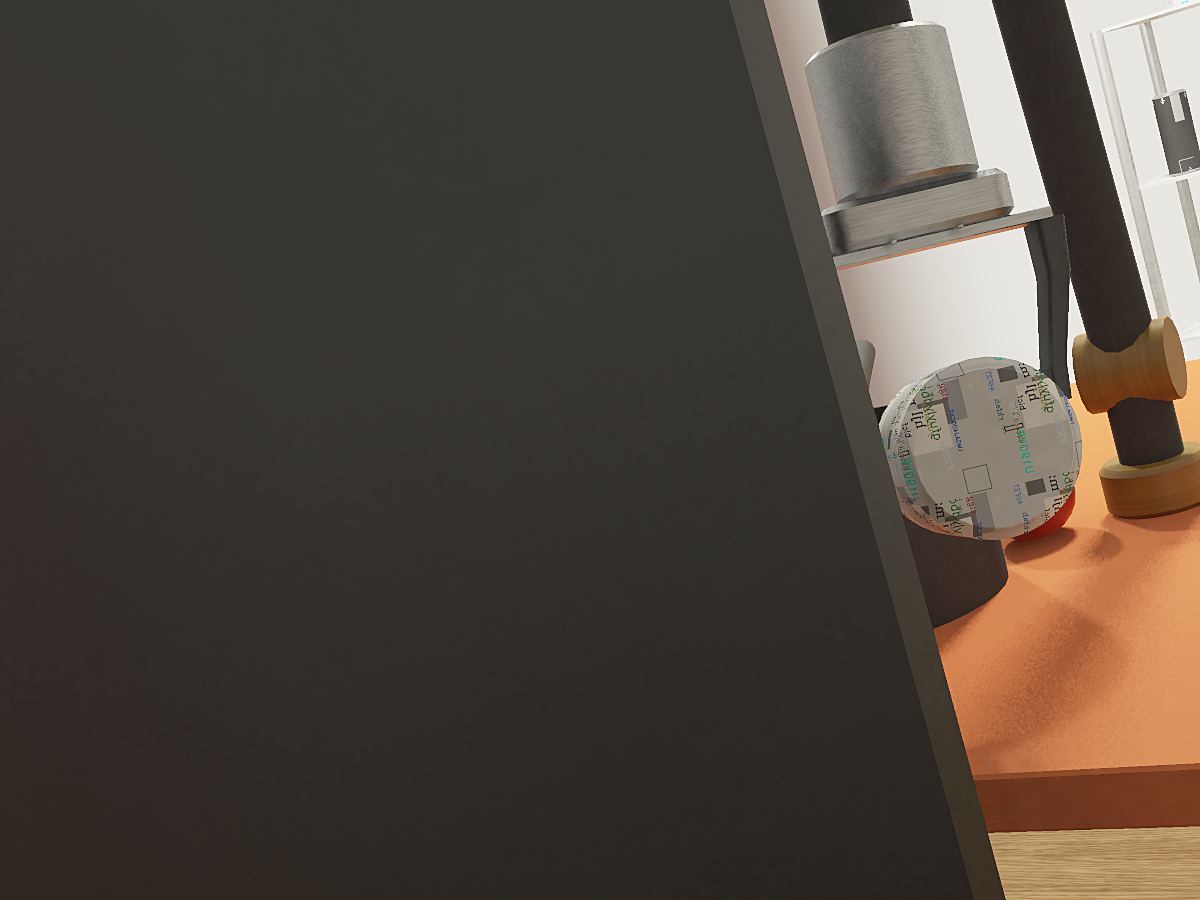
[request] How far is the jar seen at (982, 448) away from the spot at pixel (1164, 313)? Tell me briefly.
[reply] From the jar seen at (982, 448) to the spot at pixel (1164, 313) it is 201.0 centimetres.
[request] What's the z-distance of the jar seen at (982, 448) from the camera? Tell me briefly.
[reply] The depth of the jar seen at (982, 448) is 74.6 centimetres.
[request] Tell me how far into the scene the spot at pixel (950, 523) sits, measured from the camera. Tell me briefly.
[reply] The spot at pixel (950, 523) sits 74.8 centimetres from the camera.
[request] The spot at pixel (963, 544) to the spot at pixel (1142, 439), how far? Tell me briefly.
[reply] Between the spot at pixel (963, 544) and the spot at pixel (1142, 439), the distance is 18.1 centimetres.
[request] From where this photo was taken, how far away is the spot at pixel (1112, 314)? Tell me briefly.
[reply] In camera coordinates, the spot at pixel (1112, 314) has a depth of 105.7 centimetres.
